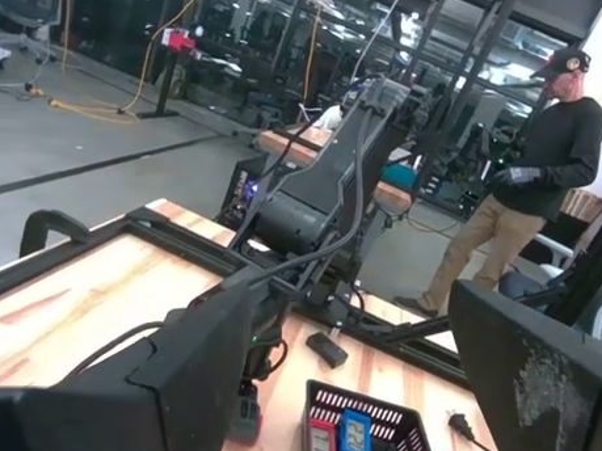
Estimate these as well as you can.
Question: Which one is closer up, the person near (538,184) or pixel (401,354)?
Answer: Pixel (401,354) is nearer.

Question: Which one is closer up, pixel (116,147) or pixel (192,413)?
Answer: Pixel (192,413) is nearer.

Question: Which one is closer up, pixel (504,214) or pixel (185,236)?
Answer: Pixel (185,236) is nearer.

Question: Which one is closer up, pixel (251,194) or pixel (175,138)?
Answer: Pixel (251,194) is nearer.

